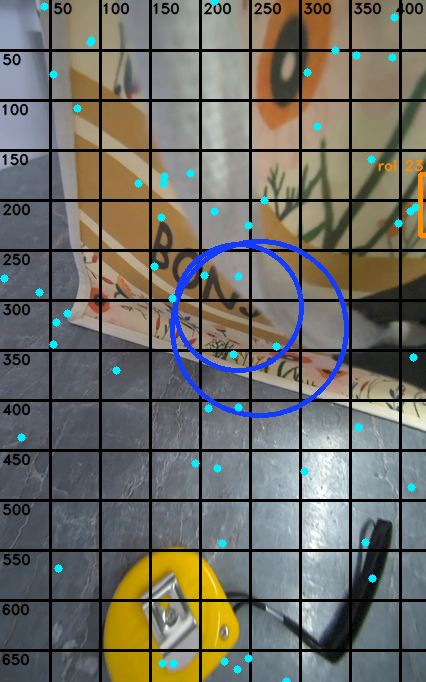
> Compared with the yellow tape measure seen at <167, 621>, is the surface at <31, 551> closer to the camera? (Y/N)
N
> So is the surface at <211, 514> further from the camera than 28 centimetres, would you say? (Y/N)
N
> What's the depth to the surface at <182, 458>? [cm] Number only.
18.9
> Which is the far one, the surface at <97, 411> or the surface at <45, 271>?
surface at <45, 271>
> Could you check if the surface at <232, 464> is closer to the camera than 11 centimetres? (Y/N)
N
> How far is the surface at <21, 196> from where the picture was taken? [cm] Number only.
35.3
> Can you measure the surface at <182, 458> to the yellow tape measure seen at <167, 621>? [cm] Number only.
8.3
